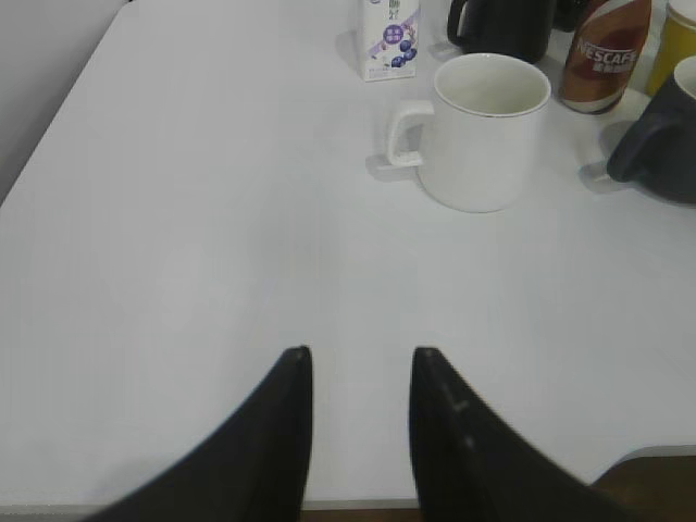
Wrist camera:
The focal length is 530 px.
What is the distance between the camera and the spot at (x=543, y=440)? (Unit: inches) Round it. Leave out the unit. 11
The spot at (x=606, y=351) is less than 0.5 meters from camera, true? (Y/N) Y
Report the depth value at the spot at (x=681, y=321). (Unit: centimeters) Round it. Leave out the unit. 34
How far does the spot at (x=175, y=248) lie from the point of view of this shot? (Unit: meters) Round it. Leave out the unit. 0.39
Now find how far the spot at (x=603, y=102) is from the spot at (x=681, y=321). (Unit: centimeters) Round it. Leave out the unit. 22
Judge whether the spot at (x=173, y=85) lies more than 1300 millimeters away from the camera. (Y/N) N
